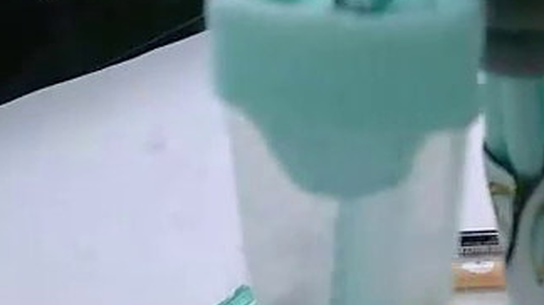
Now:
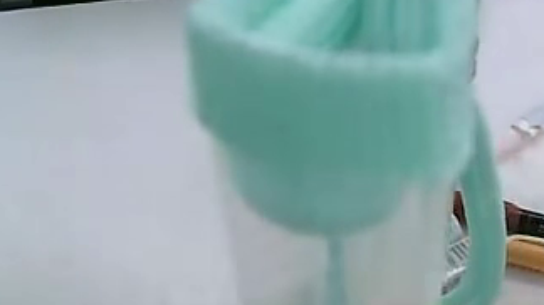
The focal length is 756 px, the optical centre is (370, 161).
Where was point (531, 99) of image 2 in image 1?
hidden
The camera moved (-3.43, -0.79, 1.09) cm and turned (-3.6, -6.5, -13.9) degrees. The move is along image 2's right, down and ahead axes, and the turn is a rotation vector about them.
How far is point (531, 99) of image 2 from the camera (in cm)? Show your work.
Match in image 1: hidden, so can't triangulate
Depth by eye: about 41.9 cm
